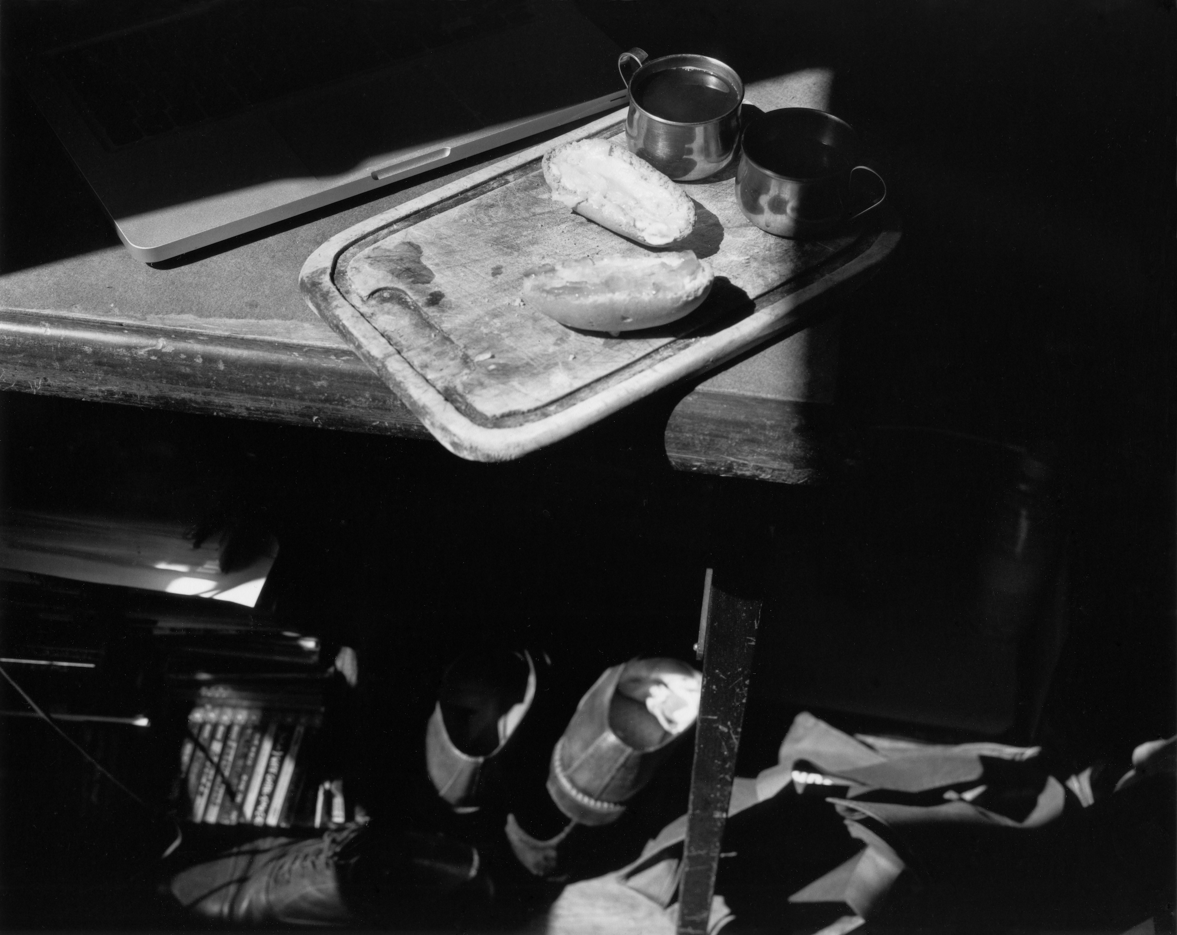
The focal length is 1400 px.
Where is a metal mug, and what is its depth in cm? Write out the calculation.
Pixel: (799, 172)
Endpoints: (739, 162), (885, 185)
Span in pixels = √((885 − 739)² + (185 − 162)²) = 148 px
Physical span ≈ 10.7 cm
Distance from the camera = focal length × physical span / span in pixels = 1400 × 10.7 / 148 = 101.2 cm
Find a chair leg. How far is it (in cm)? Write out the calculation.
Pixel: (717, 738)
Endpoints: (692, 932), (720, 569)
Span in pixels = √((720 − 692)² + (932 − 569)²) = 364 px
Physical span ≈ 29.4 cm
Distance from the camera = focal length × physical span / span in pixels = 1400 × 29.4 / 364 = 113.1 cm
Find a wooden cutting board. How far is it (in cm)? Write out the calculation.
Pixel: (521, 354)
Endpoints: (323, 317), (888, 251)
Span in pixels = √((888 − 323)² + (317 − 251)²) = 569 px
Physical span ≈ 39.8 cm
Distance from the camera = focal length × physical span / span in pixels = 1400 × 39.8 / 569 = 97.9 cm
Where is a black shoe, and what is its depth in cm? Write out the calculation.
Pixel: (328, 879)
Endpoints: (168, 889), (476, 870)
Span in pixels = √((476 − 168)² + (889 − 870)²) = 309 px
Physical span ≈ 30.5 cm
Distance from the camera = focal length × physical span / span in pixels = 1400 × 30.5 / 309 = 138.2 cm
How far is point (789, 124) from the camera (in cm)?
103.8
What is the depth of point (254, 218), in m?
1.033
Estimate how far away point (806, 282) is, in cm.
99.1
